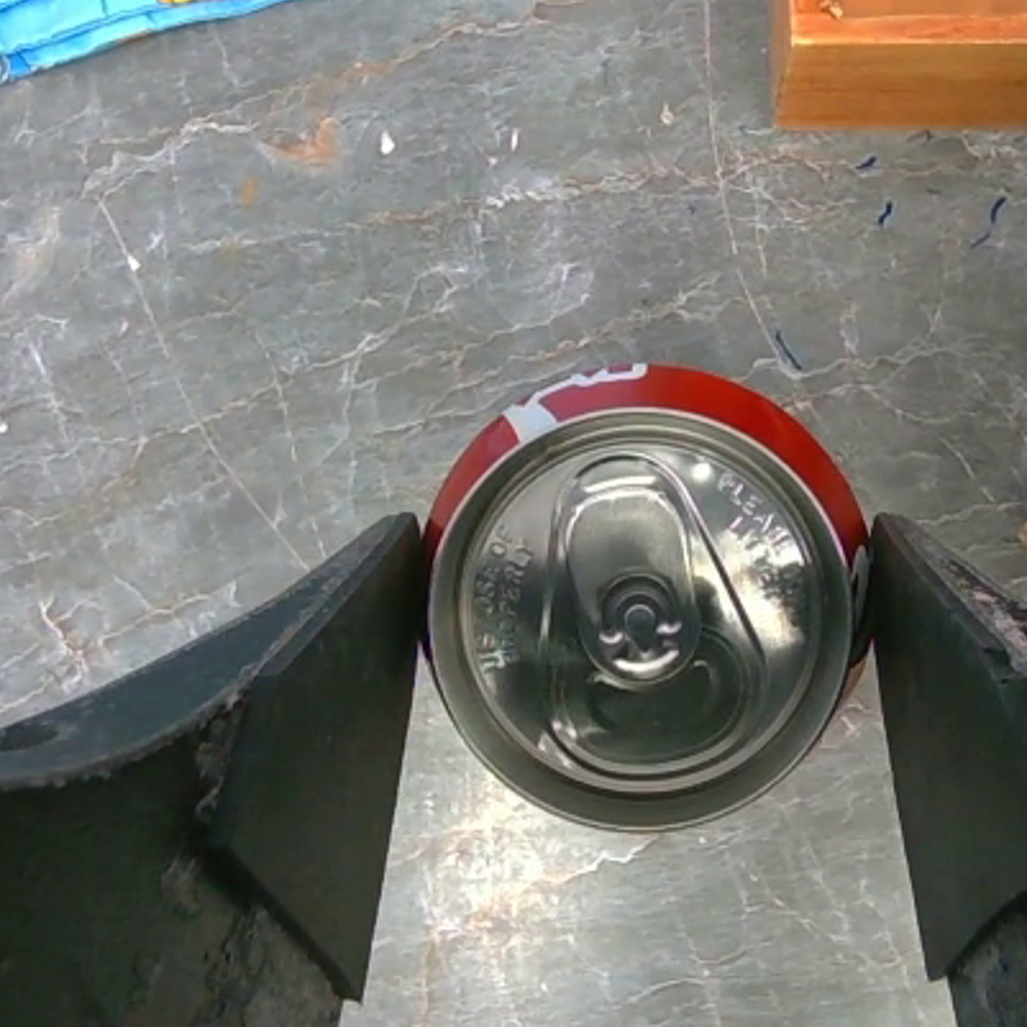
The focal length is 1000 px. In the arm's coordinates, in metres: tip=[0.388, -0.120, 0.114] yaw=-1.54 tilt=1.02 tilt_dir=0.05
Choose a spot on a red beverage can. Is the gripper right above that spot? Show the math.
Red beverage can: at (644, 628)
Going straight down, the gripper lands at: (647, 539)
Gap right in the image ~ 0.001 m
Gap up in the image ~ -0.011 m
Image right, in the arm's axes = (cos(yaw), sin(yaw)) = (cos(-1.54), sin(-1.54)) = (0.031, -1.000)
Image up, in the arm's axes = (-sin(yaw), cos(yaw)) = (1.000, 0.031)
Move = gap right * image right + gap up * image up = 0.001 * (0.031, -1.000) + (-0.011) * (1.000, 0.031) = (-0.011, -0.001) m
Goal = tip + move = (0.388, -0.120) + (-0.011, -0.001) = (0.377, -0.121) m
Distance to move = sqrt((-0.011)**2 + (-0.001)**2) = 0.011 m
Lined up (within 0.02 m)? 0.011 < 0.02, so yes
